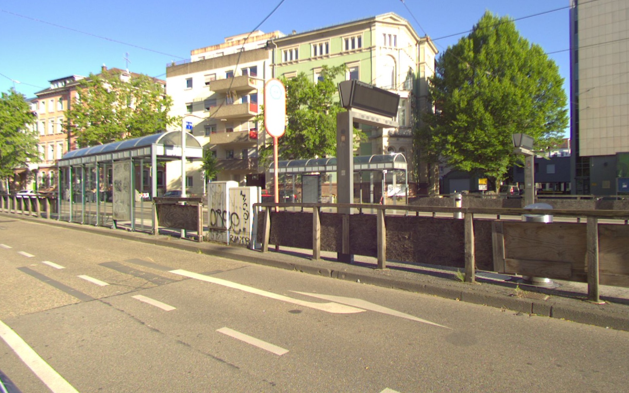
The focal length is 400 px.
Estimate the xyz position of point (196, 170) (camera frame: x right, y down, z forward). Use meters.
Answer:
(-13.28, -2.85, 45.38)

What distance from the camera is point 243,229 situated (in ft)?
29.3

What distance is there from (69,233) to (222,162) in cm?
2846

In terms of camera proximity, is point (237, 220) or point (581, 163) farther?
point (581, 163)

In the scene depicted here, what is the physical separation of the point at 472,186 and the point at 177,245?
45.5m

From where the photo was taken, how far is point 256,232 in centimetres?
883

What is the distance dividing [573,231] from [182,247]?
7.88 meters

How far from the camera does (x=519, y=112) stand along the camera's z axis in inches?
1075

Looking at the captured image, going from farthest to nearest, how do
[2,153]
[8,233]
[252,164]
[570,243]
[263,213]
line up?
[2,153] → [252,164] → [8,233] → [263,213] → [570,243]

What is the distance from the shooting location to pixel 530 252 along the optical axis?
5.06 metres

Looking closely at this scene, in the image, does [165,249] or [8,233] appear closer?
[165,249]

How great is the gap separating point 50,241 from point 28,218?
395 inches

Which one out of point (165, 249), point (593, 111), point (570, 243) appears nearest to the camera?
point (570, 243)

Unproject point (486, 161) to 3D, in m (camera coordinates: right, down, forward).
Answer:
(14.06, -2.79, 32.69)

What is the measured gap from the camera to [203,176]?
37.5 m

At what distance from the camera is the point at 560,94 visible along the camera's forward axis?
30.2 meters

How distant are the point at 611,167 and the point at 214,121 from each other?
37527mm

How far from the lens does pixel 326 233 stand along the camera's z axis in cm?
732

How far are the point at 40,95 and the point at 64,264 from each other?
65.0 metres

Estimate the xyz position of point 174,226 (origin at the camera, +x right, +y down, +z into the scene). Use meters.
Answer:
(-3.71, 0.77, 10.74)

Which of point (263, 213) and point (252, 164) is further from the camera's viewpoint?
point (252, 164)

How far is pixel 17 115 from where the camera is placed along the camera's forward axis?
183 feet

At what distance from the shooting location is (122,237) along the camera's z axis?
1172cm
